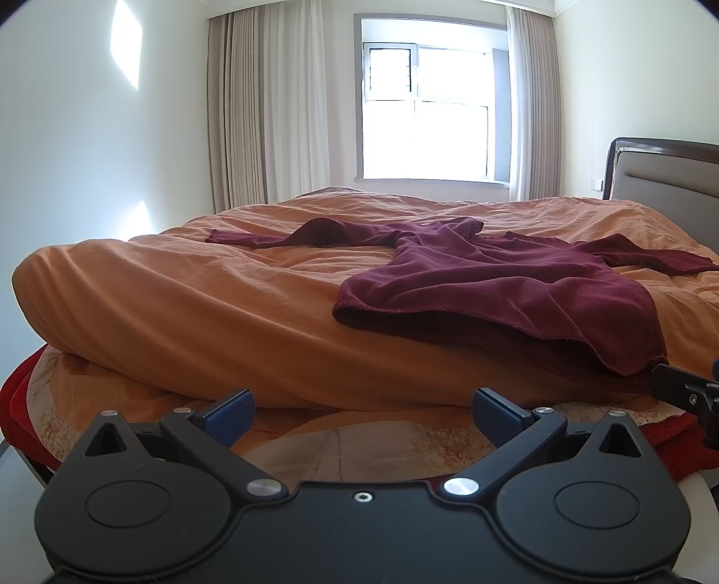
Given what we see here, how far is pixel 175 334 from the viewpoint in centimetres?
31.3

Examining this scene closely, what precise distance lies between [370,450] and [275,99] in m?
3.115

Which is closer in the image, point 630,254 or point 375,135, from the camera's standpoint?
point 630,254

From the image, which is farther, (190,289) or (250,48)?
(250,48)

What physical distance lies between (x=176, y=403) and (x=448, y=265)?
1.262 feet

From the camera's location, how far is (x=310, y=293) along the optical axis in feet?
1.124

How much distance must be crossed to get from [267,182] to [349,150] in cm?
80.5

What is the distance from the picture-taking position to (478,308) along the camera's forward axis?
0.281m

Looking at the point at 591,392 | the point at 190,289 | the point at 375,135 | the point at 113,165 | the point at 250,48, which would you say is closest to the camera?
the point at 591,392

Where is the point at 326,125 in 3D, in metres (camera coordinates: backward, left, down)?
(-2.638, 0.330, -1.639)

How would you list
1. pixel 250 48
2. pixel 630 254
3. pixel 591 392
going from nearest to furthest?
pixel 591 392 → pixel 630 254 → pixel 250 48

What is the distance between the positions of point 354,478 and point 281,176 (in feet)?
9.845

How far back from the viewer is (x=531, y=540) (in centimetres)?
4.2

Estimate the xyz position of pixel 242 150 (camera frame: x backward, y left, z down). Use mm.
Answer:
(-2683, 1116, -1467)

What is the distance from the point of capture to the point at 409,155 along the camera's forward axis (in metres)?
3.280

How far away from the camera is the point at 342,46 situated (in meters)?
2.352

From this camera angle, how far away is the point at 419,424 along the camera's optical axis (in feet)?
0.968

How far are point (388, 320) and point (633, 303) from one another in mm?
302

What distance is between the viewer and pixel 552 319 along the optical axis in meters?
0.282

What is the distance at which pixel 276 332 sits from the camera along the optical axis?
29.9 centimetres

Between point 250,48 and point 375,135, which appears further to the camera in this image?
point 375,135

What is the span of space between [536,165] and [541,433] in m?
3.190

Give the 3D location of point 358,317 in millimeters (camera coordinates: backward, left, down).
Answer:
(-297, 5, 6)
